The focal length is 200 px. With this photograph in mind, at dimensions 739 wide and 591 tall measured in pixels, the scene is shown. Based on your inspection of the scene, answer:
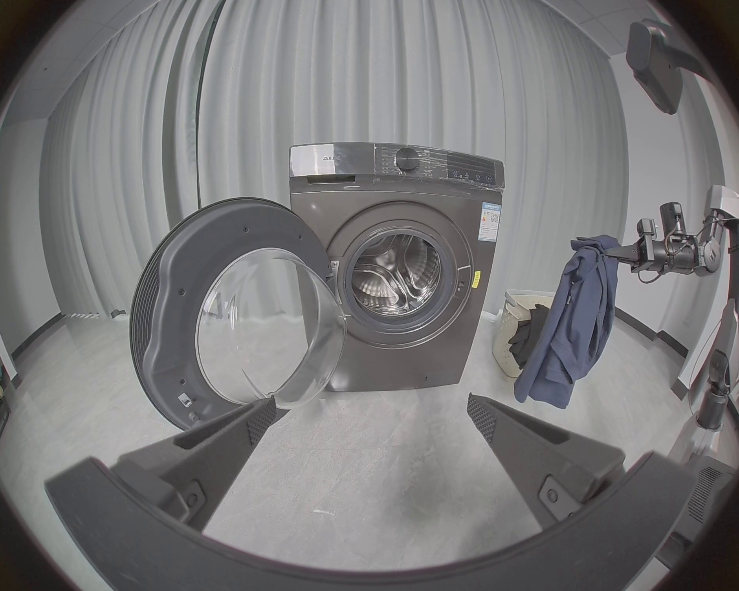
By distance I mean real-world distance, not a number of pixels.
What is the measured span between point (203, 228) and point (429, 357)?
728 millimetres

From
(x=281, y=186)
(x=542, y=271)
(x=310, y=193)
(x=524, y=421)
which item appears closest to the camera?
(x=524, y=421)

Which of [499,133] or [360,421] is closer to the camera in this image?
[360,421]

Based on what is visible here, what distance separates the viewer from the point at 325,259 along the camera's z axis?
0.490 m

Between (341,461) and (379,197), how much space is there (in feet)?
2.516

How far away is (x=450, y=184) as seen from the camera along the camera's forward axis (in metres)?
0.478

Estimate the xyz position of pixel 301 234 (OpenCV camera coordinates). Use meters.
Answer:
(-0.138, -0.124, 0.393)

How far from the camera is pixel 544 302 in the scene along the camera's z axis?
87.7cm

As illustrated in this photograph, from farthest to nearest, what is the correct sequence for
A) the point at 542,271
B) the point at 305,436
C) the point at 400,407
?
1. the point at 542,271
2. the point at 400,407
3. the point at 305,436

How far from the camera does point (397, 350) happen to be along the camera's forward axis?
683mm

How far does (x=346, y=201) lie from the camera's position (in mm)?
490

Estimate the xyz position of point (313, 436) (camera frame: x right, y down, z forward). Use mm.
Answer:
(-188, 475, 587)

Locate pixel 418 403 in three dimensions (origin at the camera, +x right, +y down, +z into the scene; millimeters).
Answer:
(191, 421, 726)

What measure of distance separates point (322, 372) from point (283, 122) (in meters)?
1.158

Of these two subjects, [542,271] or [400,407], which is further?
[542,271]

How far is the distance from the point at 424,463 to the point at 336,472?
0.268 metres

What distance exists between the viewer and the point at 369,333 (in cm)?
65.4

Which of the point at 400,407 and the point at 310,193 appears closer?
the point at 310,193

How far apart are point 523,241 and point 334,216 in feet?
4.416

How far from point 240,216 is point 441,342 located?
0.675 metres

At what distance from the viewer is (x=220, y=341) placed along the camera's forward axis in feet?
0.813

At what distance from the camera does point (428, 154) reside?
450mm

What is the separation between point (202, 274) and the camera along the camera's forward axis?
22.3 cm
